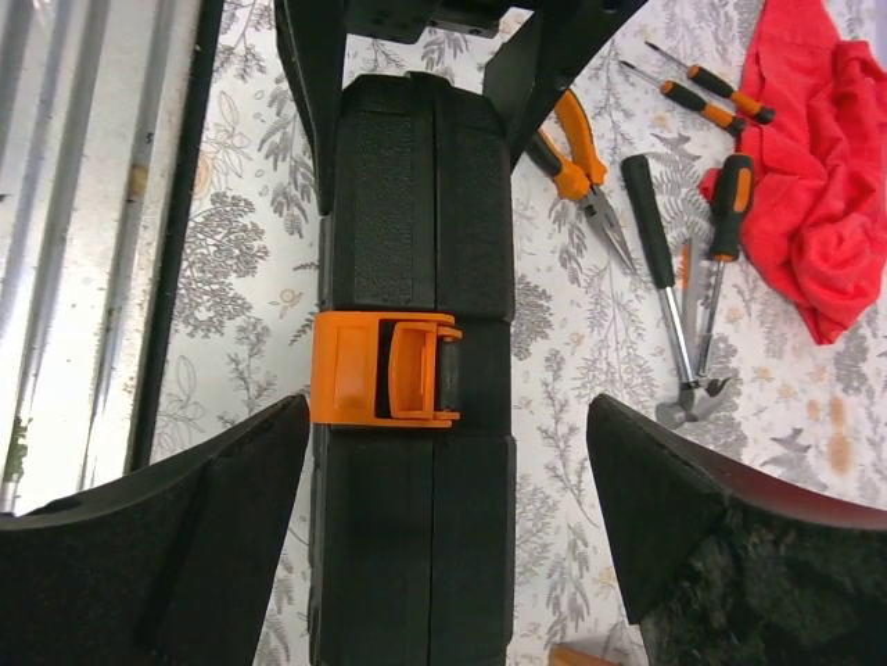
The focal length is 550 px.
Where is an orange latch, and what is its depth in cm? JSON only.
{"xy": [380, 368], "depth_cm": 17.8}
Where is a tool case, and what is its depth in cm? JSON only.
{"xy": [410, 380], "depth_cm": 17.7}
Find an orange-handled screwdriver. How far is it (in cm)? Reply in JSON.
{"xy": [703, 77], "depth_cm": 47.5}
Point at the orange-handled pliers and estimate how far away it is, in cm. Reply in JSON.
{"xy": [577, 176], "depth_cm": 38.5}
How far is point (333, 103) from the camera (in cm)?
19.6
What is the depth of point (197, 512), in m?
0.084
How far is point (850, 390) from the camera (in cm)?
54.1
